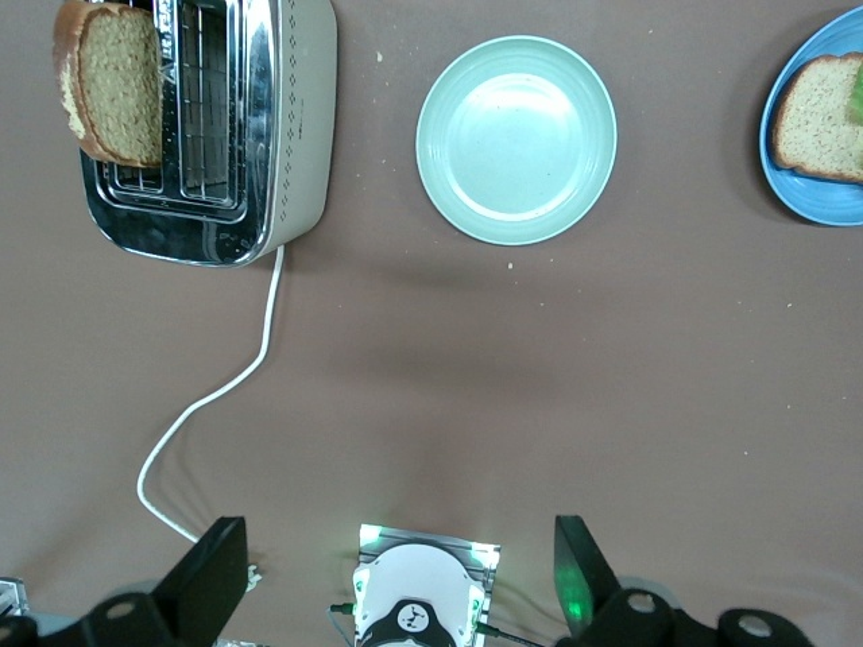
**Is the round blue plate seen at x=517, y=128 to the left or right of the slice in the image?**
Right

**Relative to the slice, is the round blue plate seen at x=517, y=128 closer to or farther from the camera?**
Farther

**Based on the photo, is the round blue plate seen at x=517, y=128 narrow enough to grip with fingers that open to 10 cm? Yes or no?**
No

